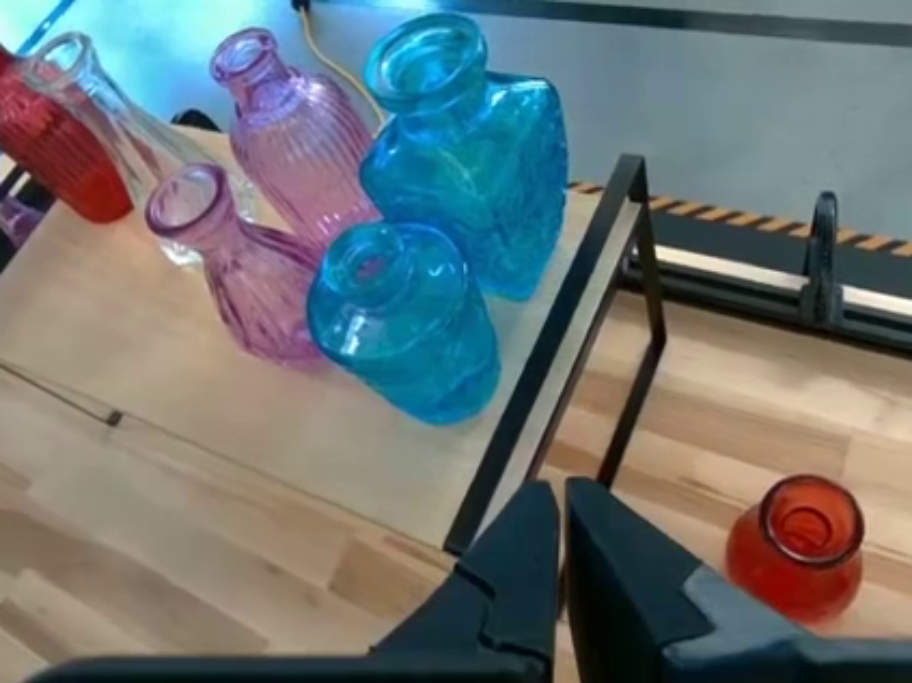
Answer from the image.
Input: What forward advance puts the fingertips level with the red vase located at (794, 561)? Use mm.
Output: Roughly 168 mm.
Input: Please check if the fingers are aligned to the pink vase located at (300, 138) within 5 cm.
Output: No.
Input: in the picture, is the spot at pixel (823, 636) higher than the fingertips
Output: No.
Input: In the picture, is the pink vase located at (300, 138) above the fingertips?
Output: Yes.
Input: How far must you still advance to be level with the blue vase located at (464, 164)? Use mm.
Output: Roughly 183 mm.
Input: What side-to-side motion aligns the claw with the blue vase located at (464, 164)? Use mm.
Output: Left 21 mm.
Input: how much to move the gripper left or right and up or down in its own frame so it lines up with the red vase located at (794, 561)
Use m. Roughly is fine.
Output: Right 0.12 m and down 0.12 m.
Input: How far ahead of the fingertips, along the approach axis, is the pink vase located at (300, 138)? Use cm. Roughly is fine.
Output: Roughly 23 cm.
